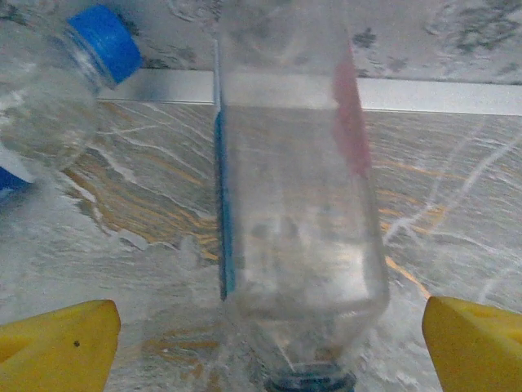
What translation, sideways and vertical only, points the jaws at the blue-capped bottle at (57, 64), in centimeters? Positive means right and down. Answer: (-8.1, -6.5)
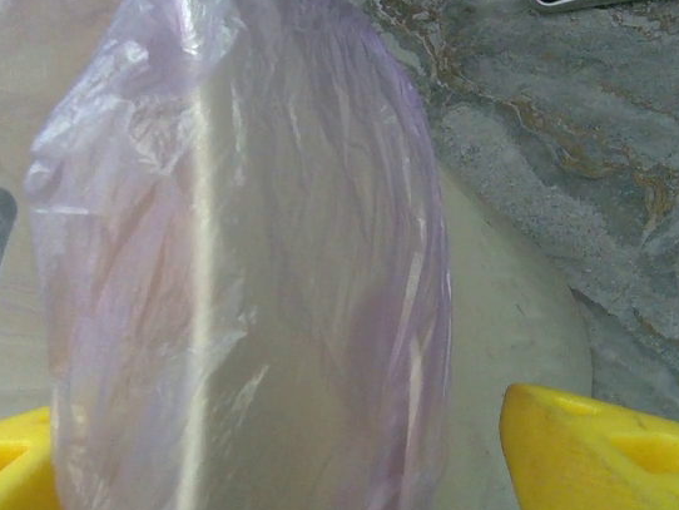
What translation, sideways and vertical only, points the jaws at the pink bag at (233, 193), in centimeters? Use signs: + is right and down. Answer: (-1.0, -5.0)
